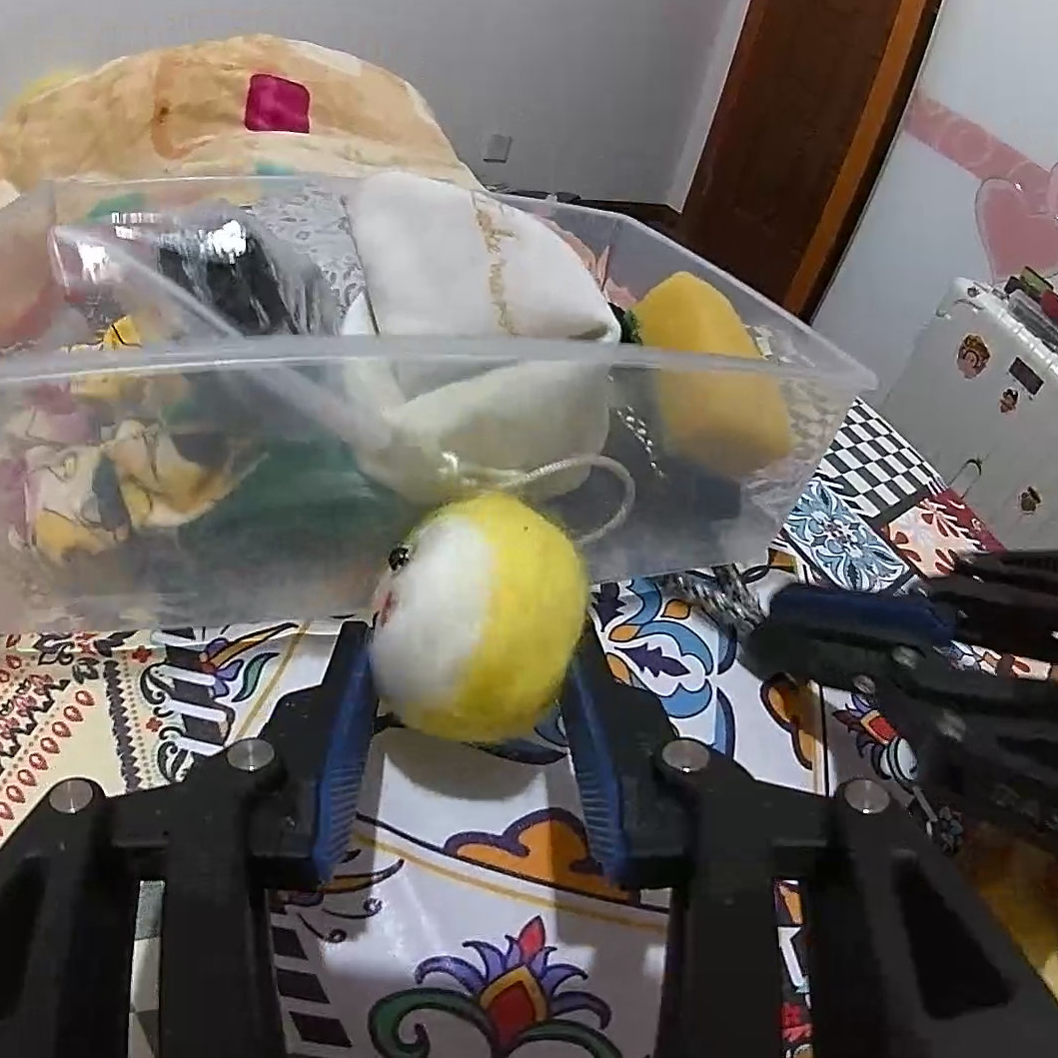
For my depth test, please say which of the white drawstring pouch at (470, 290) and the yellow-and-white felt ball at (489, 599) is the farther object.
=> the white drawstring pouch
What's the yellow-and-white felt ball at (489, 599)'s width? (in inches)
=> 1.5 inches
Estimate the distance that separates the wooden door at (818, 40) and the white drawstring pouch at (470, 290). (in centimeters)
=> 218.1 centimeters
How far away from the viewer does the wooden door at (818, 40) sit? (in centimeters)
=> 137.7 centimeters
